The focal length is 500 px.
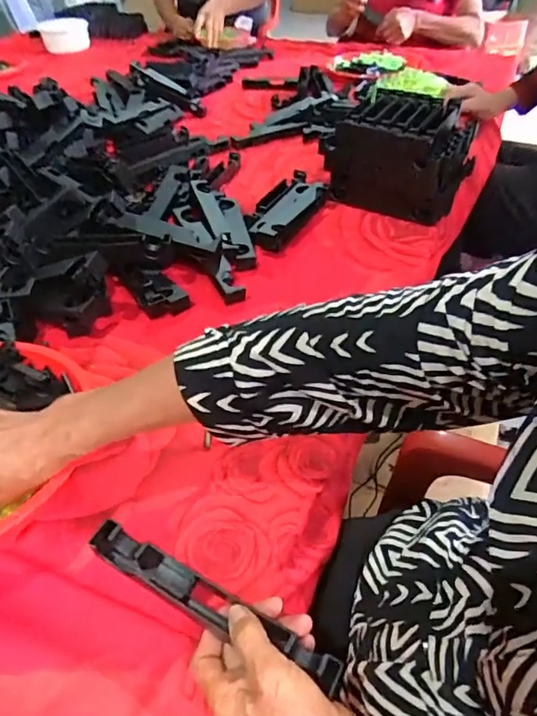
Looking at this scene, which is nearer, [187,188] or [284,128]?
[187,188]

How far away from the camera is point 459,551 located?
391mm

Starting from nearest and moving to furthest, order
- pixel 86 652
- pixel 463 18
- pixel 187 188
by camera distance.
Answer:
pixel 86 652 → pixel 187 188 → pixel 463 18

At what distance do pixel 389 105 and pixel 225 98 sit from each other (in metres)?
0.699

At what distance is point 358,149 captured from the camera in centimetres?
81.9

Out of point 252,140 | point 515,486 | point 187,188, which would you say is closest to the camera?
point 515,486

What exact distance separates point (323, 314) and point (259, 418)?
3.68 inches

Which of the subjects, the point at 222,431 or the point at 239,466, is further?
the point at 239,466

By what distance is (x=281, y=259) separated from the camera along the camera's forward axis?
78.5 centimetres

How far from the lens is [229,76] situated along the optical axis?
1528 millimetres

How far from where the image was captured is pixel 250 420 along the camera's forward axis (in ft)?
1.258

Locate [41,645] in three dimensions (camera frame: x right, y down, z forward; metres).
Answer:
(-0.164, 0.208, 0.359)

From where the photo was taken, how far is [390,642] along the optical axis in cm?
36.1

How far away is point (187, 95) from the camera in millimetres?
1366

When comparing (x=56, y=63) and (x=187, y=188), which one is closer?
(x=187, y=188)

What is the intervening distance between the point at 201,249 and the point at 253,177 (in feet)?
1.147

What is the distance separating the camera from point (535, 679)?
236 mm

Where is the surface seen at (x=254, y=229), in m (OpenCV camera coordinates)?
(-0.022, -0.205, 0.813)

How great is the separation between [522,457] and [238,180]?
2.760 feet

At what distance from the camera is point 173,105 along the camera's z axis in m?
1.191

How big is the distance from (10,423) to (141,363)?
0.763 ft

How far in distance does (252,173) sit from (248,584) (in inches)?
32.27

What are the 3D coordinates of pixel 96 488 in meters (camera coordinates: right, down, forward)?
(-0.159, 0.121, 0.464)
